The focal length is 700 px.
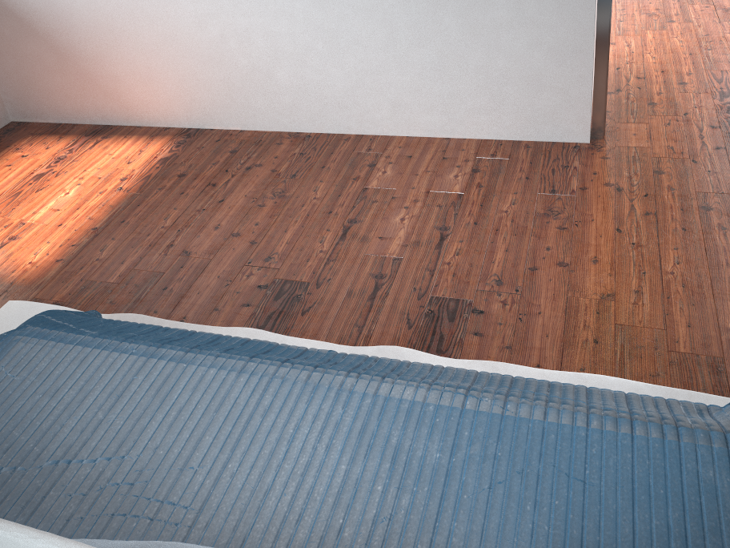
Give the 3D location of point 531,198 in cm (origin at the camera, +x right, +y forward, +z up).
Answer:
(61, 254, 28)

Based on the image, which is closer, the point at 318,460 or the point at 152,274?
the point at 318,460

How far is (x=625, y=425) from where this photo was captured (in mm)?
1398

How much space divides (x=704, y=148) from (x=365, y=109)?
1380 millimetres

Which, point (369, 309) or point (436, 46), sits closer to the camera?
point (369, 309)

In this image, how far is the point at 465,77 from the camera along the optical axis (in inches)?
109

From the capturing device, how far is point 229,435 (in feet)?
4.90

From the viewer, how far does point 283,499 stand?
136cm

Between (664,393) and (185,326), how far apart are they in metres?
1.37

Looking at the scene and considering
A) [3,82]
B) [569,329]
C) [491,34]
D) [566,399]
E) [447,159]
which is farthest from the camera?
[3,82]

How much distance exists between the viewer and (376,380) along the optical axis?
1565mm

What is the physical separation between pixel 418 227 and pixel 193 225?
865 millimetres

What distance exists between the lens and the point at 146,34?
122 inches

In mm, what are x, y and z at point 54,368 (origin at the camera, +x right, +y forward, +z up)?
(-731, 1706, -218)

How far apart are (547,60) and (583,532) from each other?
189 centimetres

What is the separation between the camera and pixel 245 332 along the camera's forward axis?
2148mm

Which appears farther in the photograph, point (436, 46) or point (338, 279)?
point (436, 46)

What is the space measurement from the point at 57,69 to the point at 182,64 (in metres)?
0.73

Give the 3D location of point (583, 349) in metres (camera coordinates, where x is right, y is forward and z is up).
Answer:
(0.59, 1.96, -0.20)

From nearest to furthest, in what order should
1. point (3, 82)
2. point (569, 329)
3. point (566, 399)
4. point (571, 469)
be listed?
point (571, 469) → point (566, 399) → point (569, 329) → point (3, 82)

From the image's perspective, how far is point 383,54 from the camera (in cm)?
281

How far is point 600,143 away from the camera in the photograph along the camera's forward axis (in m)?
2.79

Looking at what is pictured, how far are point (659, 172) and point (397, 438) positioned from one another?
1.69 m
